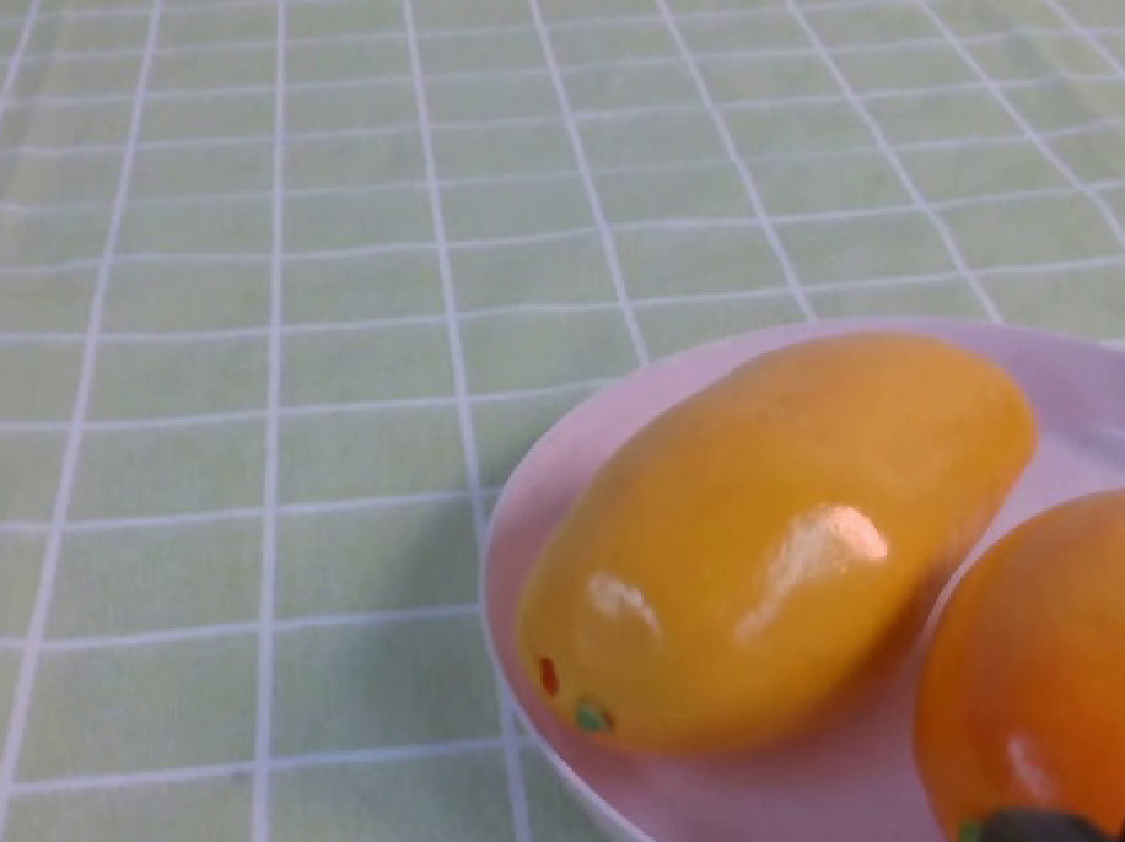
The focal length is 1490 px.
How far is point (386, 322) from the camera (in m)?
0.404
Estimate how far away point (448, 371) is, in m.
0.385
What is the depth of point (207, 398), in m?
0.378
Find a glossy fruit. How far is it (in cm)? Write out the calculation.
Pixel: (765, 546)
Opposite edges: (638, 435), (911, 640)
Size in pixels = sqrt((911 - 638)^2 + (640 - 435)^2) = 341 px
Real size: about 6.1 cm
Distance from the camera = focal length * real size / size in pixels = 1490 * 6.1 / 341 = 26.7 cm
